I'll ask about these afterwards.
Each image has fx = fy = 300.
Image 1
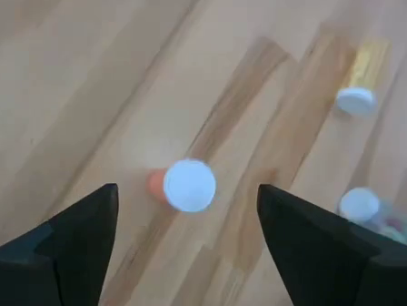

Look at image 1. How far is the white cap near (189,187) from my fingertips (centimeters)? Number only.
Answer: 3.0
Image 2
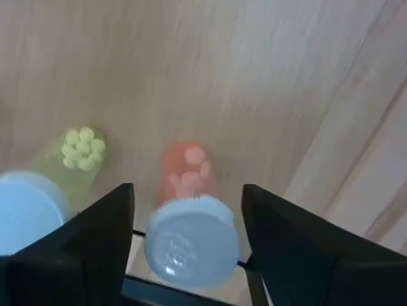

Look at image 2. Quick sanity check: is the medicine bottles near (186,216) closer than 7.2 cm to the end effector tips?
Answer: Yes.
